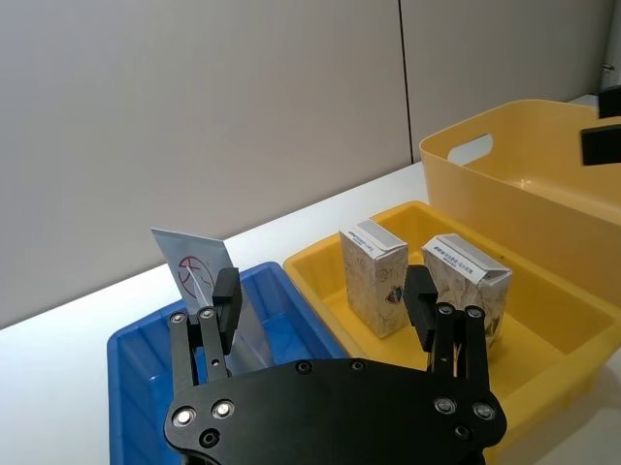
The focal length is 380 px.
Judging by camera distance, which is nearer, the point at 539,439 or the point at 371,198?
the point at 539,439

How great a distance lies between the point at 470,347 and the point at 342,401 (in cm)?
5.8

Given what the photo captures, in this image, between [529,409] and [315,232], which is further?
[315,232]

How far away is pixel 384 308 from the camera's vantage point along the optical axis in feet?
1.156

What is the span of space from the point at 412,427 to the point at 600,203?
47.8cm

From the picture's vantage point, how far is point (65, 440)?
1.160 feet

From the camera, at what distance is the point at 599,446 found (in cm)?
27.3

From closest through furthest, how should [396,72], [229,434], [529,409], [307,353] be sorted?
[229,434]
[529,409]
[307,353]
[396,72]

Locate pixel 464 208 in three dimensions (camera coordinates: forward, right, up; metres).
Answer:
(0.420, 0.170, 0.028)

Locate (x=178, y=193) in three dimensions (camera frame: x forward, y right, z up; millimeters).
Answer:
(527, -182, 56)

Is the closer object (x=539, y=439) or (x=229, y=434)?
(x=229, y=434)

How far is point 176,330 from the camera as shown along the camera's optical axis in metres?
0.149

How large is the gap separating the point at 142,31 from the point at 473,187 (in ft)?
1.332

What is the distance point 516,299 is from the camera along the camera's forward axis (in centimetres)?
34.9

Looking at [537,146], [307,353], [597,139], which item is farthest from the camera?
[537,146]

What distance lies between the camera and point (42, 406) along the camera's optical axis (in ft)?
1.272

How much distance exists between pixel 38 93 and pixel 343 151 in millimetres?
408

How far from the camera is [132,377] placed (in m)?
0.350

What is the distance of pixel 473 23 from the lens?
61.6 cm

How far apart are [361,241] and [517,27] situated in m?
0.577

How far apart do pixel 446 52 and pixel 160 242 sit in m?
0.562

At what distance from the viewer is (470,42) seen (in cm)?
63.0

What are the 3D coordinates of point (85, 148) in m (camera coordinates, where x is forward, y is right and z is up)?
(0.451, -0.267, 0.102)
